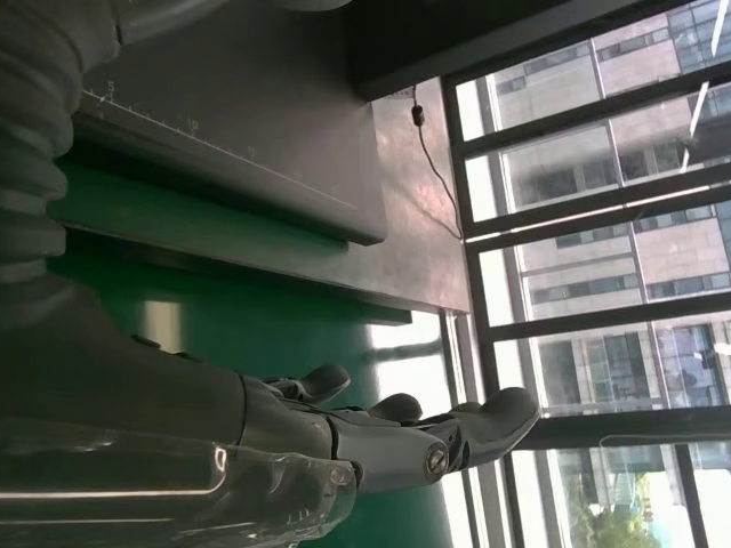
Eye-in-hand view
<question>Please tell me the depth of the point at <700, 297> as seen from the camera.</question>
<answer>2.30 metres or so.</answer>
<question>What distance separates the point at <594, 154> from the point at <620, 399>?</question>
<answer>Approximately 1.35 metres.</answer>
<question>Tell me the distance from the viewpoint to the point at <586, 476>.</question>
<answer>Its depth is about 2.48 metres.</answer>
<question>So how far away from us is the point at <171, 190> in this picture?</question>
<answer>0.31 metres from the camera.</answer>
<question>Is the point at <616, 477> less than 1.9 metres away from where the picture was taken?</question>
<answer>No.</answer>
<question>How far from the camera would you say the point at <594, 154> is?</question>
<answer>Estimated at 2.69 metres.</answer>
<question>Need depth of the point at <620, 399> from the camera.</question>
<answer>2.43 metres from the camera.</answer>
